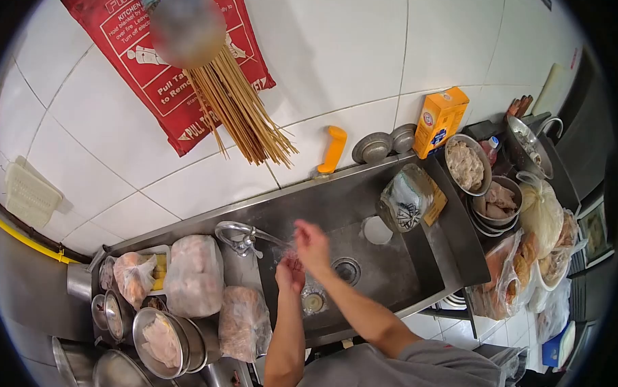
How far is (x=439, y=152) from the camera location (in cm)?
49.4

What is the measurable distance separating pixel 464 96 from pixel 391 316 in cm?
49.7

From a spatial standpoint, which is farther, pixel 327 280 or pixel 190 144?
pixel 327 280

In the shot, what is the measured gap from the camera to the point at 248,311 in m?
0.473

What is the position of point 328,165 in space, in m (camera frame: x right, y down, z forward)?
(0.044, -0.063, 0.475)

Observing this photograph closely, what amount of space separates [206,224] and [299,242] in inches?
11.43

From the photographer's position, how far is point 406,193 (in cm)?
46.8

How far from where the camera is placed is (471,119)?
1.608ft

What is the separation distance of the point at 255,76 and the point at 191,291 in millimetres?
479

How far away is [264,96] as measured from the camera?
0.949ft

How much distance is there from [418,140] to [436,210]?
21.1 centimetres

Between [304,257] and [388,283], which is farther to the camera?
[388,283]

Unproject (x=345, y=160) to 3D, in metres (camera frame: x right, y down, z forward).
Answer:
(0.090, -0.080, 0.502)

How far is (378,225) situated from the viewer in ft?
2.505

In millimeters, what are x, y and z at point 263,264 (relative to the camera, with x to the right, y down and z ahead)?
(-171, 267, 747)

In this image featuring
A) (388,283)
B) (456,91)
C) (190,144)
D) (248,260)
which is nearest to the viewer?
(190,144)

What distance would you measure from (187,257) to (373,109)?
0.583m

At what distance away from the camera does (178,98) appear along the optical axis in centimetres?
17.4

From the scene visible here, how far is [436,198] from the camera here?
52.0 cm

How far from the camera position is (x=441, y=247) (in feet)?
1.684

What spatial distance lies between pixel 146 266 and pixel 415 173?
78.1 cm

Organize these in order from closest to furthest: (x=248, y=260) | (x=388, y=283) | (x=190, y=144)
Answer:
1. (x=190, y=144)
2. (x=248, y=260)
3. (x=388, y=283)
